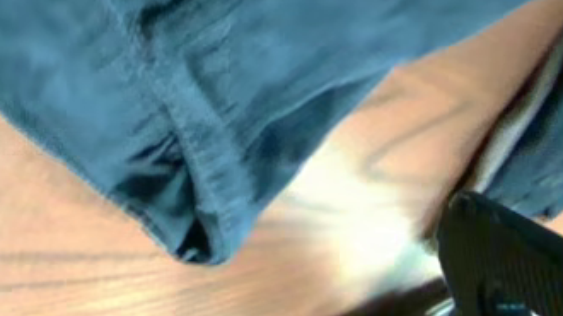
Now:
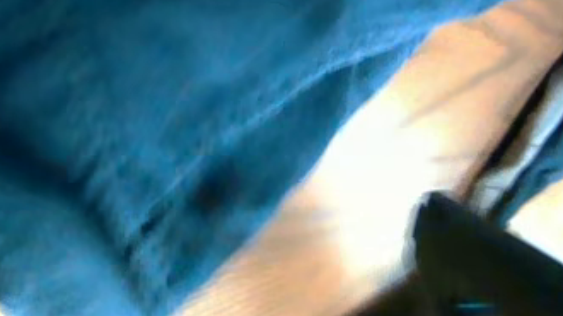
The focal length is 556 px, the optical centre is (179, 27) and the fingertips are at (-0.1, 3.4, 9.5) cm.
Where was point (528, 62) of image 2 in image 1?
[475, 112]
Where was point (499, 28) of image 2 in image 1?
[450, 83]
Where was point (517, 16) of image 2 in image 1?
[464, 76]
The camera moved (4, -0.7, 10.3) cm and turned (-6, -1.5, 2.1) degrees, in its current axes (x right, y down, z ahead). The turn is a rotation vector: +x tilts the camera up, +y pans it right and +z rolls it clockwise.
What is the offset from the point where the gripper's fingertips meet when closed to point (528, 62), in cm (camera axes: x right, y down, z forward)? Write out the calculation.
Same point in image 1: (475, 112)
Lens distortion: small
Corrected for the turn = (475, 112) rotated by (6, 1.5, -2.1) degrees = (493, 43)
Disparity in x = 493 - 528 = -35 px
Pixels from centre = 493 - 179 = 314 px
Depth = (focal length * move right - pixels from centre * move ahead) / disparity = (556 * 4 - 314 * 10.3) / (-35) = (2224 - 3234.2) / (-35) = -1010.2 / (-35) = 28.9 cm
Right of the camera ≈ 18.3 cm
Down from the camera ≈ 1.8 cm
Offset = (right, down, depth) - fingertips = (18.3, 1.8, 28.9) - (-0.1, 3.4, 9.5) = (18.4, -1.6, 19.4) cm
Would the fingertips close on that exact spot? no
